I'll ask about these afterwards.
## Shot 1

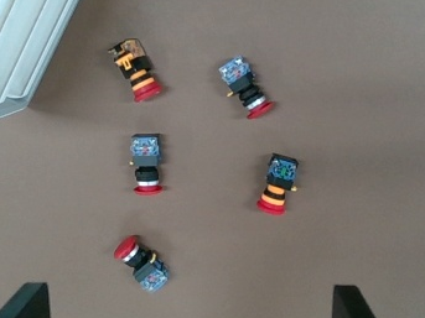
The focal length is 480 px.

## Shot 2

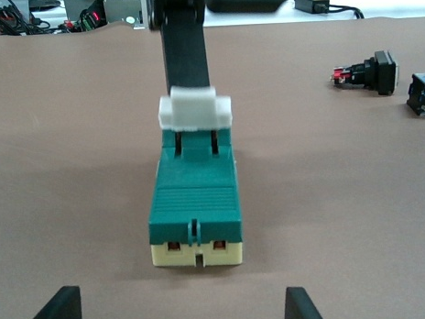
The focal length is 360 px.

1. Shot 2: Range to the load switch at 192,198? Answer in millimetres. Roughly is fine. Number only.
176
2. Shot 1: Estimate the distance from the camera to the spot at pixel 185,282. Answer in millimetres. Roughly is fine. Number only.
696
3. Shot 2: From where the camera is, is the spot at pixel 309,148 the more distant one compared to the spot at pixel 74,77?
no
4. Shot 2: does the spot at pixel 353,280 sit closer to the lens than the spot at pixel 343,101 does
yes
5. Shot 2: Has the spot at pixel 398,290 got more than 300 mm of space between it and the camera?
no
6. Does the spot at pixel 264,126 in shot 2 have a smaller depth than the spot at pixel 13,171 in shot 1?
yes
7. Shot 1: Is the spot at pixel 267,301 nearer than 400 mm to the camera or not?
no
